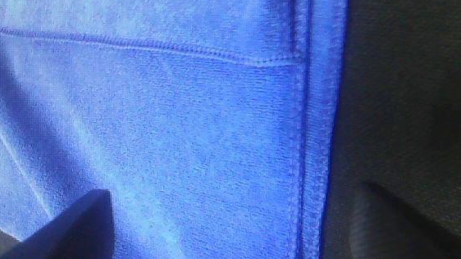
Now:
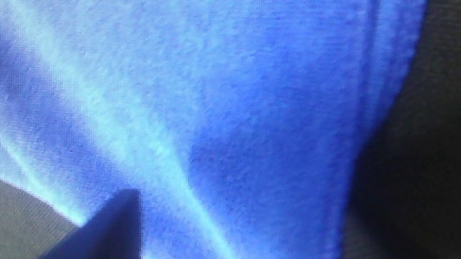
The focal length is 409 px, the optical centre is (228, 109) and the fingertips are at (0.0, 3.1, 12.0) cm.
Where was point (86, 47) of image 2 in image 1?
[127, 163]
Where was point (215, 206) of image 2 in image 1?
out of view
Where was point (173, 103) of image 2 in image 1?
[183, 208]
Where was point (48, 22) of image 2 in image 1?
[100, 144]
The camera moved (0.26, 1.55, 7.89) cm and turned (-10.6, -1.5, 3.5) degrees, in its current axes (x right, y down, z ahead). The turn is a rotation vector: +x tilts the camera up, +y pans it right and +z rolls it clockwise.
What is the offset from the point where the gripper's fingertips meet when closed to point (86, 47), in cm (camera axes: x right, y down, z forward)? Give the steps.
Match in image 1: (127, 163)
Lens distortion: small
Corrected for the turn = (127, 163) rotated by (10.6, 1.5, -3.5) degrees = (140, 93)
Shift in x = 140 - 86 = 54 px
Pixels from centre = 140 - 228 = -88 px
Depth = (focal length × move right - pixels from centre × move ahead) / shift = (409 × 0.26 - (-88) × 7.89) / 54 = (106.34 - (-694.32)) / 54 = 800.66 / 54 = 14.8 cm
Right of the camera = (x - centre x) × depth / focal length = (86 - 228) × 14.8 / 409 = -5.1 cm
Down from the camera = (y - centre y) × depth / focal length = (47 - 109) × 14.8 / 409 = -2.2 cm
Offset = (right, down, depth) - fingertips = (-5.1, -2.2, 14.8) - (0.0, 3.1, 12.0) = (-5.1, -5.3, 2.8) cm
Between the fingers? no
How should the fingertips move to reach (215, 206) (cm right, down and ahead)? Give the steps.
Match in image 1: out of view, so can't triangulate
Estimated depth ≈ 13.1 cm
Right of the camera = (x - centre x) × depth / focal length = (215 - 228) × 13.1 / 409 = -0.4 cm
Down from the camera = (y - centre y) × depth / focal length = (206 - 109) × 13.1 / 409 = 3.1 cm
Offset = (right, down, depth) - fingertips = (-0.4, 3.1, 13.1) - (0.0, 3.1, 12.0) = (-0.4, 0.0, 1.1) cm
Between the fingers? maybe
